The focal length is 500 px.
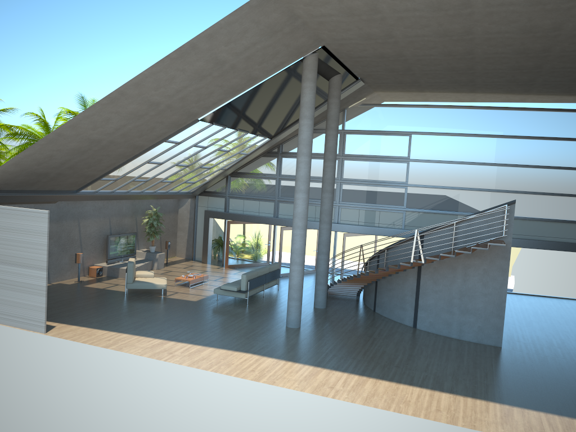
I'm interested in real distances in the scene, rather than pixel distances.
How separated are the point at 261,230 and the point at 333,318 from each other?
8.24 metres

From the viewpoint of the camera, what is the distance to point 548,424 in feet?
27.1

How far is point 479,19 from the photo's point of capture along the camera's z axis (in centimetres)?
973

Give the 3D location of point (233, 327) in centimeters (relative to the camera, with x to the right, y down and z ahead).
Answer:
(-137, 280, 1250)

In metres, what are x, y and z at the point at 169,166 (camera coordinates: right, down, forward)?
(-3.90, -1.63, 16.34)

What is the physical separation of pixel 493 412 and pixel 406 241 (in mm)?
5784

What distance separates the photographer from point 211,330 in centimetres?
1216

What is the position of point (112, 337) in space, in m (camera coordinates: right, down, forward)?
(-3.94, 2.73, 11.22)

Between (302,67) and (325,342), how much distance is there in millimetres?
6918

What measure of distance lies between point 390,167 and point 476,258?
6.35 m

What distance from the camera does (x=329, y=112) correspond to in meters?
14.6

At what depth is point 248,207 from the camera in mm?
20402

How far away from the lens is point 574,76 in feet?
45.2

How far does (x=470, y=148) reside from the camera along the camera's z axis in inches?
682

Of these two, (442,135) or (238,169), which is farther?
(238,169)

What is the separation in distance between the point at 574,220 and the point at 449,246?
6802 millimetres

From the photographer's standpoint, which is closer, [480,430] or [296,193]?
[480,430]

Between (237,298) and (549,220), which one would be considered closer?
(237,298)

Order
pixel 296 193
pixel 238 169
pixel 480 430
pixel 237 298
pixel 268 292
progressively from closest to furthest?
pixel 480 430, pixel 296 193, pixel 237 298, pixel 268 292, pixel 238 169

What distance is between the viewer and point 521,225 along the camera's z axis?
17.2 metres

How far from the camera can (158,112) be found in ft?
39.4

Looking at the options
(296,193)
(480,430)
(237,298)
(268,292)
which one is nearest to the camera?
(480,430)

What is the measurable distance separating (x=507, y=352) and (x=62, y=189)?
1270 centimetres
